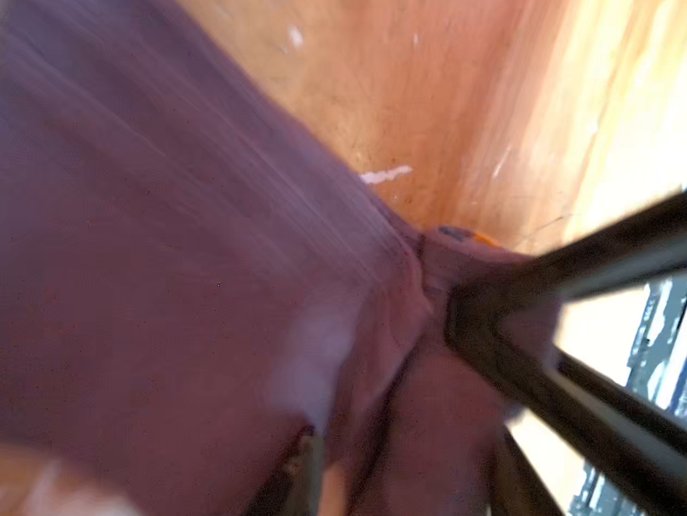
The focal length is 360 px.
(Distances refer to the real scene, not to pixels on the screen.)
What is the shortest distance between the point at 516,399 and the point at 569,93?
0.106m

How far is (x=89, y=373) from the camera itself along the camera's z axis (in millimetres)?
96

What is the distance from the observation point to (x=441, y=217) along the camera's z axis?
11.6 cm

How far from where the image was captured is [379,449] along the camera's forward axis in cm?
11.6

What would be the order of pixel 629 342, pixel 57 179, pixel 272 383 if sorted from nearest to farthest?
pixel 57 179 < pixel 272 383 < pixel 629 342

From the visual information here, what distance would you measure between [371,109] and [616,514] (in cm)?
23.7

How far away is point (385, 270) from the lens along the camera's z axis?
0.111m

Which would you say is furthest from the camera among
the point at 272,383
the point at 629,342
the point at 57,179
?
the point at 629,342

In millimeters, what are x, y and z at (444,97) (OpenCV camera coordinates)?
(32, -47, 109)

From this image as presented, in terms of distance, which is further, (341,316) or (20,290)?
(341,316)

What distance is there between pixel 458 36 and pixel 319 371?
0.105 m

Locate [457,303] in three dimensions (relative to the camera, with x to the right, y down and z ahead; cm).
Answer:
(3.4, 1.2, 10.4)

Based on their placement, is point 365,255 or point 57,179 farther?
point 365,255

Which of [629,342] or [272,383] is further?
[629,342]

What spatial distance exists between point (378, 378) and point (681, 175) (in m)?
0.174

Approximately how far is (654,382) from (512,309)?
0.527 ft

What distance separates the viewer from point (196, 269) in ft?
0.323

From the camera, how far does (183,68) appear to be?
0.293 feet

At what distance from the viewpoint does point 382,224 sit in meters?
0.108

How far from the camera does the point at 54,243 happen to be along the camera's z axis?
8.9 cm

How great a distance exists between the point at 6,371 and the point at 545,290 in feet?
0.397

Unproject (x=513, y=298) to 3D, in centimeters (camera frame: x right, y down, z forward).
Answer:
(4.4, 1.0, 8.9)

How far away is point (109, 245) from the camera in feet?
0.302
